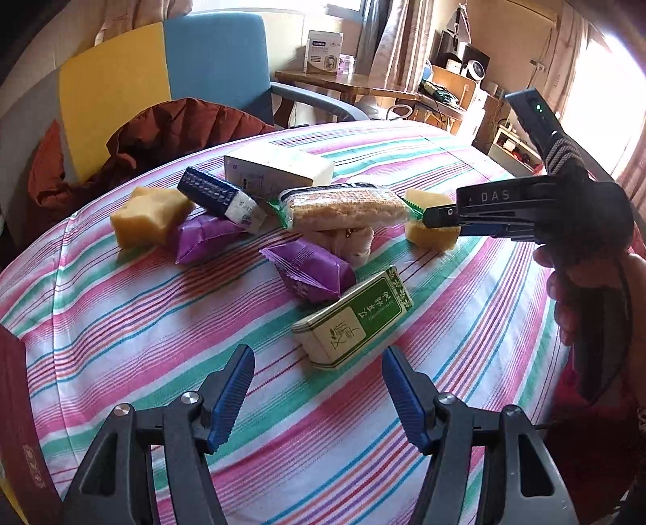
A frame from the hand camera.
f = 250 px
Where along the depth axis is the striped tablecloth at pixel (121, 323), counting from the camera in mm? 140 mm.
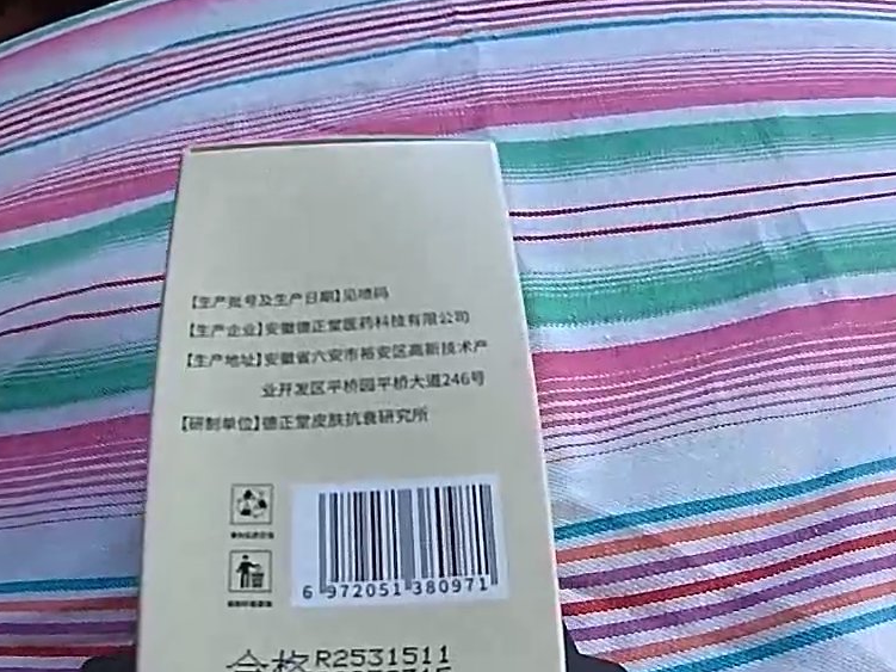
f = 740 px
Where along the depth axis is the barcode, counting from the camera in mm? 90 mm.
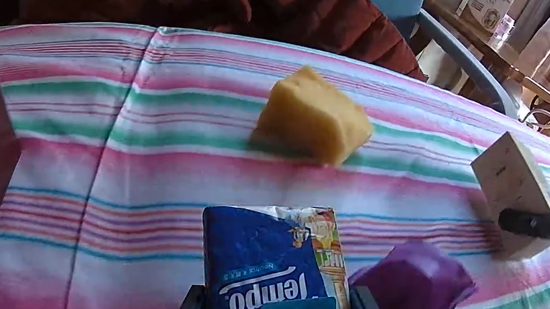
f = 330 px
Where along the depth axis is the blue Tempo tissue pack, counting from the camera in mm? 98 mm.
